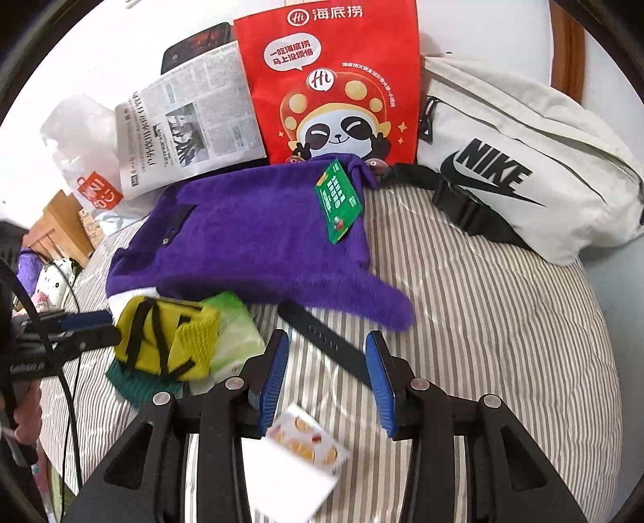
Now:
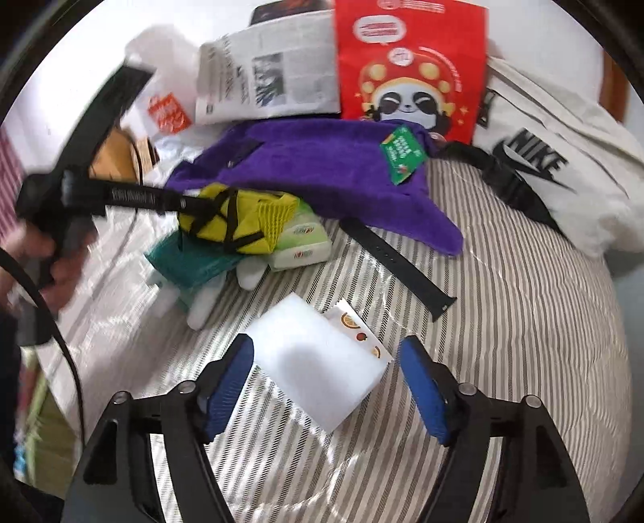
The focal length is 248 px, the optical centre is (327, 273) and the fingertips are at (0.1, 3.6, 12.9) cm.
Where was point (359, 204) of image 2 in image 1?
[293, 291]
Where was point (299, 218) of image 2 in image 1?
[229, 328]
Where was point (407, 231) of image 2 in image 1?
[350, 309]
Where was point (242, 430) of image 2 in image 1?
out of view
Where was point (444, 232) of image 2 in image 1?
[390, 307]
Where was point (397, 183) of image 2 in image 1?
[335, 242]
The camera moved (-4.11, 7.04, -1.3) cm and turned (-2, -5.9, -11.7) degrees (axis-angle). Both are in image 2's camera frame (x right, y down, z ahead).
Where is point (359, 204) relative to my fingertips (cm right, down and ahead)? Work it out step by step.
In image 1: (293, 291)
Lens distortion: small
Without the rotation = (293, 291) rotated by (2, 5.9, 11.7) degrees = (317, 278)
Parallax in y = 278 - 204 = 74 px
Pixels from centre = 278 - 273 = 5 px
Depth = (focal length * move down - pixels from centre * move ahead) / parallax = (248 * 7.04 - 5 * (-1.3)) / 74 = (1745.92 - (-6.5)) / 74 = 1752.42 / 74 = 23.7 cm
Right of the camera: about 3.2 cm
Down from the camera: about -6.8 cm
From the fingertips = (right, down, depth) - fingertips = (3.2, -6.8, 23.7) - (0.1, 3.6, 12.9) = (3.1, -10.4, 10.8) cm
If I closed now, would that point be between the fingertips? no
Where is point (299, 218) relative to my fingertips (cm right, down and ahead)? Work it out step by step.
In image 1: (229, 328)
Lens distortion: small
Without the rotation = (229, 328) rotated by (2, 5.9, 11.7) degrees = (250, 300)
Parallax in y = 300 - 218 = 82 px
Pixels from centre = 300 - 273 = 27 px
Depth = (focal length * move down - pixels from centre * move ahead) / parallax = (248 * 7.04 - 27 * (-1.3)) / 82 = (1745.92 - (-35.1)) / 82 = 1781.02 / 82 = 21.7 cm
Right of the camera: about -2.5 cm
Down from the camera: about -5.0 cm
From the fingertips = (right, down, depth) - fingertips = (-2.5, -5.0, 21.7) - (0.1, 3.6, 12.9) = (-2.6, -8.6, 8.8) cm
If I closed now, would that point be between the fingertips? no
